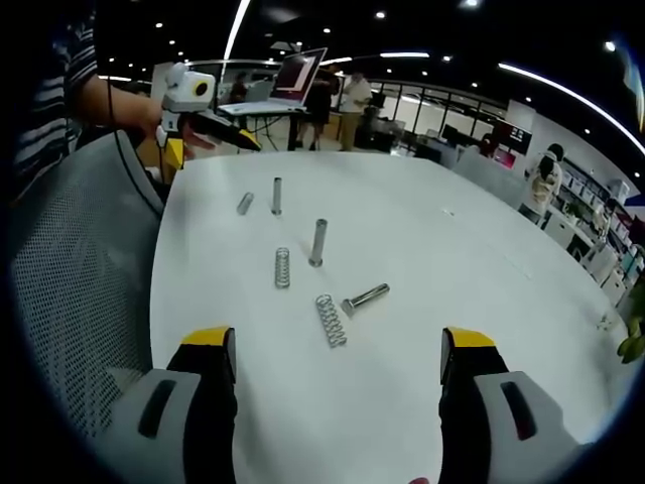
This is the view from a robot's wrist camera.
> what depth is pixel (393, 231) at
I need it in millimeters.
roughly 350 mm
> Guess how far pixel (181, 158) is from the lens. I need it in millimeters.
roughly 188 mm
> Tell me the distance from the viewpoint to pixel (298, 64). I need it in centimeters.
roughly 63.0 cm
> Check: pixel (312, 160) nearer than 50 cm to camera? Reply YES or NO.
NO
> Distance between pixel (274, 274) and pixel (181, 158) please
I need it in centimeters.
roughly 17.5 cm
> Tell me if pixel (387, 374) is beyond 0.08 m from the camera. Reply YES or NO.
YES
